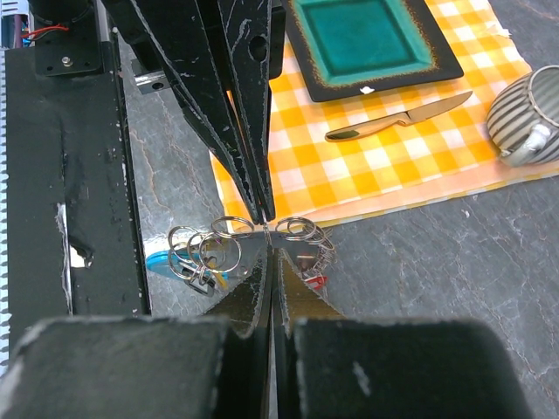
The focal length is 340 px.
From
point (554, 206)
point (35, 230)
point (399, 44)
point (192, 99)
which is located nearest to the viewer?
point (192, 99)

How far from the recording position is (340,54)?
1.403ft

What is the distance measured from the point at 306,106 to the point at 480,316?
0.971 feet

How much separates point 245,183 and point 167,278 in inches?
8.19

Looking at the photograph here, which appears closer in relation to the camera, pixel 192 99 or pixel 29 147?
pixel 192 99

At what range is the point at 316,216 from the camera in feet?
1.18

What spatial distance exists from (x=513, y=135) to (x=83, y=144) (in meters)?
0.47

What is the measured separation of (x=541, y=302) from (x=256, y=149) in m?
0.37

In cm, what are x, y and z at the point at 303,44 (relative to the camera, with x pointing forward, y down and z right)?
(42.4, -20.6, 3.2)

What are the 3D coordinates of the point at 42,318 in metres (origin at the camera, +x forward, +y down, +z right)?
(0.301, 0.096, -0.210)

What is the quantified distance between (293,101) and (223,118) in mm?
283

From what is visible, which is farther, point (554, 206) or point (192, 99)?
point (554, 206)

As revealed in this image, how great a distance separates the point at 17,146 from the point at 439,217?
46.0 centimetres

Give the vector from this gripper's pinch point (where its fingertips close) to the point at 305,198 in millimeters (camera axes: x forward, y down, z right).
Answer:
(216, -33, 31)

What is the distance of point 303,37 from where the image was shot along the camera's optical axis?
42.9cm

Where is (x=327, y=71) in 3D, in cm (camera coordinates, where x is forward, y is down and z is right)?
(41.3, -16.9, 6.1)

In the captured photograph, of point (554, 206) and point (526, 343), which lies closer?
point (526, 343)

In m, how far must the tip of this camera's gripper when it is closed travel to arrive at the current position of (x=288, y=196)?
0.22

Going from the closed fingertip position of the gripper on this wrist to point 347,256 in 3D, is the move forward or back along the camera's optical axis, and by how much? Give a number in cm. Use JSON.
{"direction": "forward", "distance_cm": 20.3}

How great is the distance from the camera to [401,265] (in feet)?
1.16

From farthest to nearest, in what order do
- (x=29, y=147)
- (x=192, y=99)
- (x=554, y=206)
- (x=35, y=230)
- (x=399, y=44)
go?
(x=399, y=44) > (x=554, y=206) > (x=29, y=147) > (x=35, y=230) > (x=192, y=99)

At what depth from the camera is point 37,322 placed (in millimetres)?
299

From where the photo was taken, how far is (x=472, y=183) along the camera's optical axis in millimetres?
391

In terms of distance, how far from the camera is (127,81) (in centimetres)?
40.1

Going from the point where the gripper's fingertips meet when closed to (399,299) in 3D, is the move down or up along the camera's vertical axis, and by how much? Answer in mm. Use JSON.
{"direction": "down", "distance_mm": 69}

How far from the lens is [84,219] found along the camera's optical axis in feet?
1.10

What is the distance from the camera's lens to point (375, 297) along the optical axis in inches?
13.39
